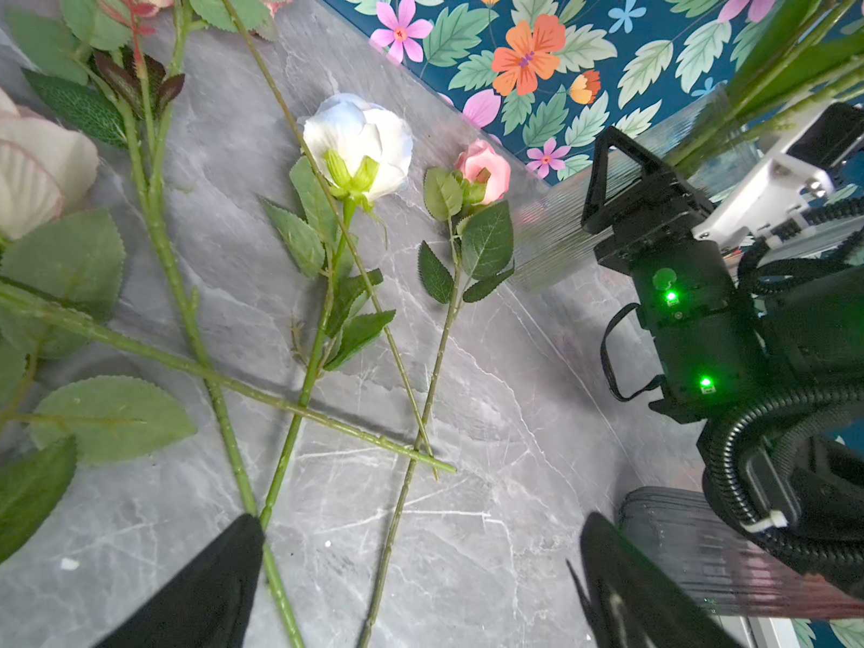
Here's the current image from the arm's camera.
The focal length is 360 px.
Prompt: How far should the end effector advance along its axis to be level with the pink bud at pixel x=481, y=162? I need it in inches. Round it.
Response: 12 inches.

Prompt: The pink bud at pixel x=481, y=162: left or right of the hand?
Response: Right.

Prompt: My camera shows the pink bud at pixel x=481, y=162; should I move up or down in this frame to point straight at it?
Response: Up.

